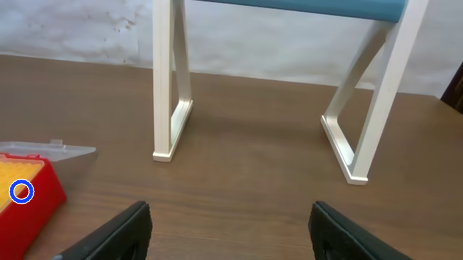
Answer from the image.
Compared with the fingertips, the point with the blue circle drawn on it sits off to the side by 0.19 metres left.
